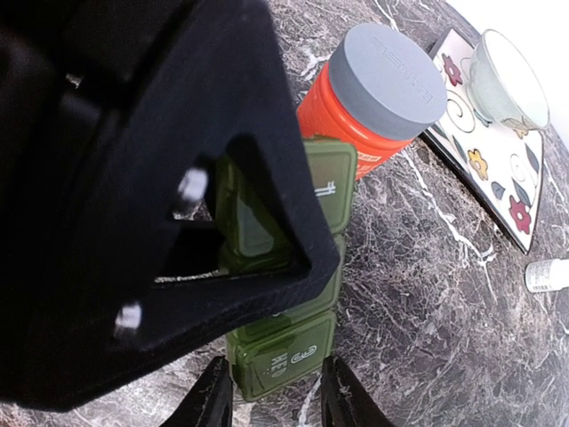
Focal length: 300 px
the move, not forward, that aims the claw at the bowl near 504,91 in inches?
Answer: 8.0 in to the right, 3.9 in up.
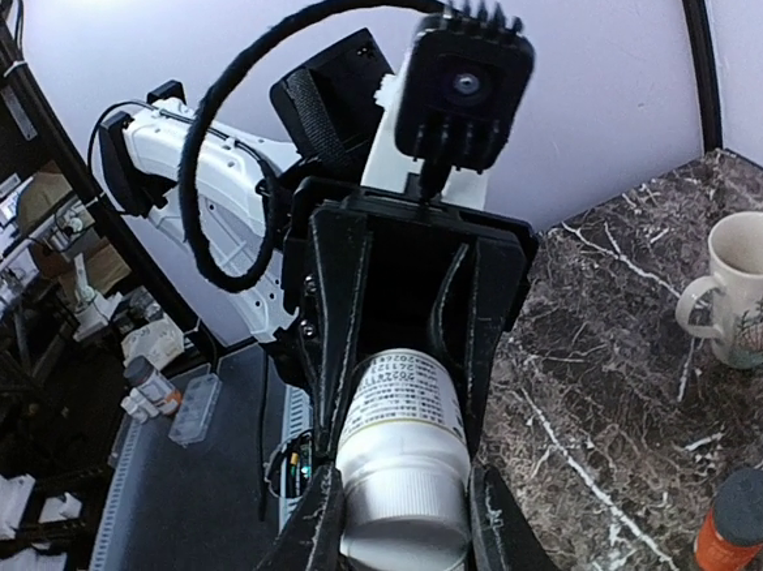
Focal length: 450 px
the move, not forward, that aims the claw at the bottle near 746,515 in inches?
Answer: 8.3 in to the right, 5.4 in down.
